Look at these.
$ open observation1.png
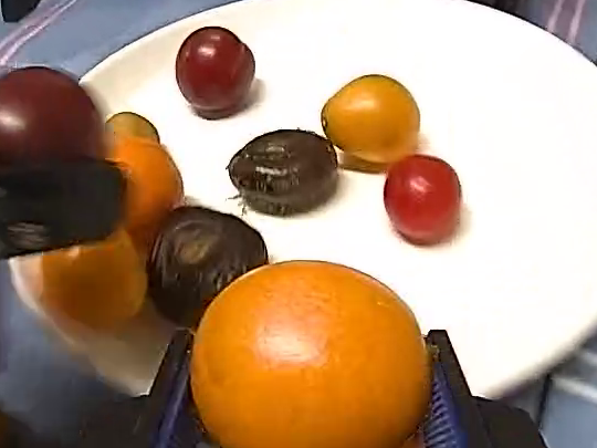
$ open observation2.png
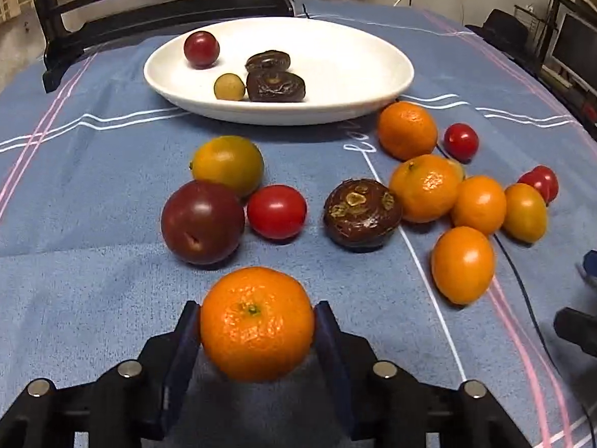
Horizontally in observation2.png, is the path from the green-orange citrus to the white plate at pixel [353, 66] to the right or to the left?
right
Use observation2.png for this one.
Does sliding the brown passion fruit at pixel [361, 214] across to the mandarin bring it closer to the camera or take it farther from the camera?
closer
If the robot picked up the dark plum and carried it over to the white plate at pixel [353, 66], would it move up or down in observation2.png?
up
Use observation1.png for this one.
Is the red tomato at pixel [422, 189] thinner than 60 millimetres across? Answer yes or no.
yes
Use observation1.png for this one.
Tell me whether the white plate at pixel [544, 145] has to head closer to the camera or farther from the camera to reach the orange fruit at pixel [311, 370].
closer
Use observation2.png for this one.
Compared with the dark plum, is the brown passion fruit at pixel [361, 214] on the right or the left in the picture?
right
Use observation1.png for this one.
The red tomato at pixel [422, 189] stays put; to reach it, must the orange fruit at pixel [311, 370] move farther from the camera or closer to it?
farther
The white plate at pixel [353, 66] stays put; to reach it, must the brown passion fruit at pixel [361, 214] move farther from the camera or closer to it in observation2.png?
farther
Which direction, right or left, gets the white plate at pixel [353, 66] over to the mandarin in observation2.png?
left
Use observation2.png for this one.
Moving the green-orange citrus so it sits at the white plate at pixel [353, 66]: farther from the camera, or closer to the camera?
farther
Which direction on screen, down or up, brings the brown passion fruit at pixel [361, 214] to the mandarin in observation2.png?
down
